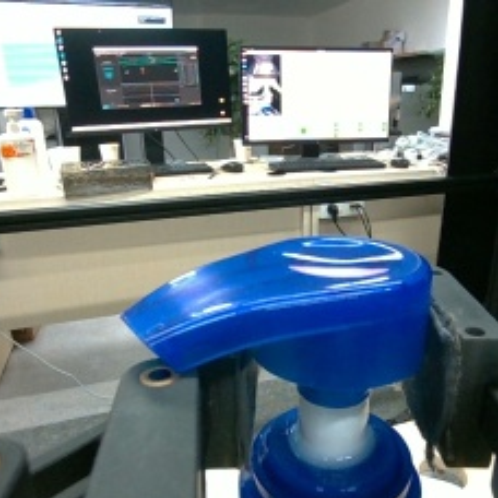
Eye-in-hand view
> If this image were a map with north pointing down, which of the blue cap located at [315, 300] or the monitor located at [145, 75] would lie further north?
The blue cap
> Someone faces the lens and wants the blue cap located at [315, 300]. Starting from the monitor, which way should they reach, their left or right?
Left
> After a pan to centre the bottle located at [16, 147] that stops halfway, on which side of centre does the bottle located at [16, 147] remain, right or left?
Left
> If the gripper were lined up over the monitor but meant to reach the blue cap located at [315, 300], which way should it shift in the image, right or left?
Right
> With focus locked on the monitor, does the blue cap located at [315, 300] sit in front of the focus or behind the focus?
In front of the focus
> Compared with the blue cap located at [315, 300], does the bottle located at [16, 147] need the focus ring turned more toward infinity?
Yes
